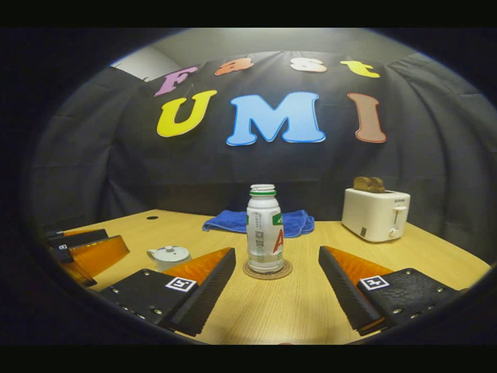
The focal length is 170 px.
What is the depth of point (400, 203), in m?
0.317
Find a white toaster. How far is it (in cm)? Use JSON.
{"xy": [375, 214], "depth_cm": 33.8}
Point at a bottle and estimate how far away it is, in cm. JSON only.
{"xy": [264, 213], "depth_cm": 23.7}
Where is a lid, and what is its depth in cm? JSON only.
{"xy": [262, 189], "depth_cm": 24.3}
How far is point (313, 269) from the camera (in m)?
0.266
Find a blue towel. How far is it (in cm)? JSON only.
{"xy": [230, 220], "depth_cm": 51.0}
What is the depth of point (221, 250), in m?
0.136
